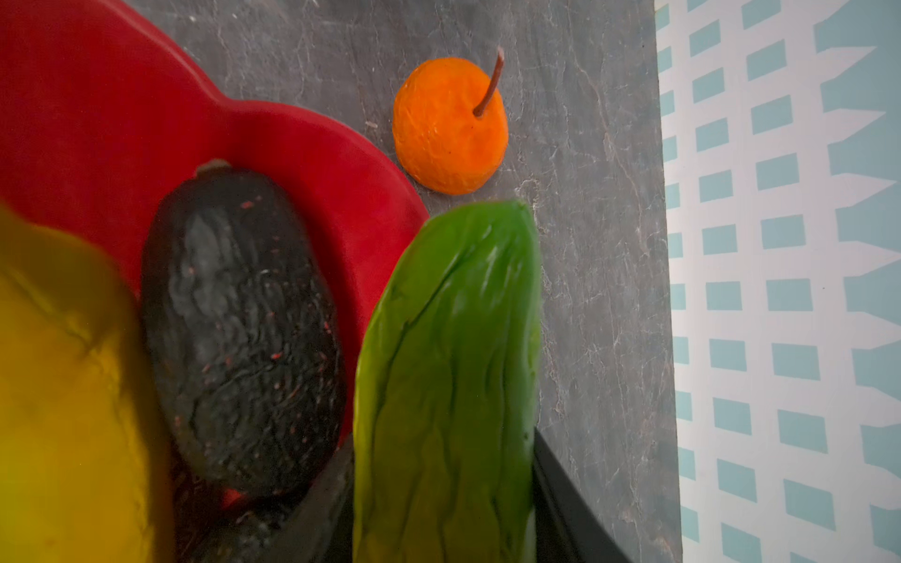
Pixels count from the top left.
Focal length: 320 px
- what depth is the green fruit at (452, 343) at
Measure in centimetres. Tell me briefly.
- In this image, the depth of the green fruit at (452, 343) is roughly 7 cm.
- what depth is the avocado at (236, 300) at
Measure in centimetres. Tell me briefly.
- In this image, the depth of the avocado at (236, 300) is roughly 8 cm.
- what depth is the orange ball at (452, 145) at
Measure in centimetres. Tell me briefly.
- In this image, the depth of the orange ball at (452, 145) is roughly 15 cm.
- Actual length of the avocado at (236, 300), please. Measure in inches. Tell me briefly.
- In the real world, the longest dimension of the avocado at (236, 300) is about 3 in.
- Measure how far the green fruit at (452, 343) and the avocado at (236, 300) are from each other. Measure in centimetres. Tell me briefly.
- distance from the green fruit at (452, 343) to the avocado at (236, 300) is roughly 6 cm
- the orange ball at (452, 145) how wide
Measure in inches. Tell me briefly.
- For the orange ball at (452, 145), the width is 2 in.
